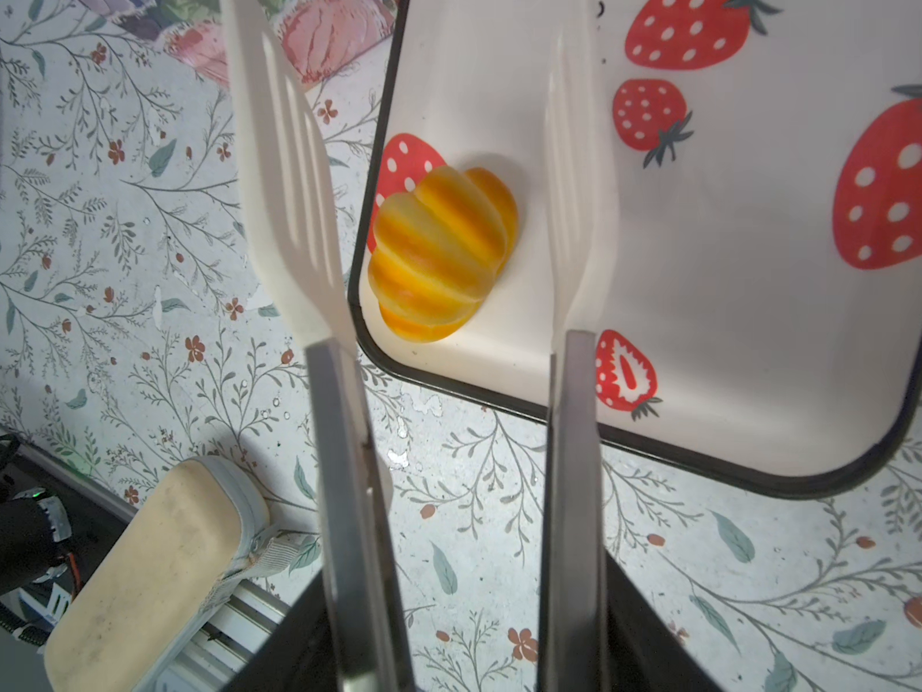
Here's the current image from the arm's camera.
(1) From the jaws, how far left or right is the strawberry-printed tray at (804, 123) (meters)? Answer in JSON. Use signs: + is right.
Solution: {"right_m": 0.152}
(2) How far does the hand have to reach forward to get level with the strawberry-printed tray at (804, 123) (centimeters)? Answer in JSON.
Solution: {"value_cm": 13.2}
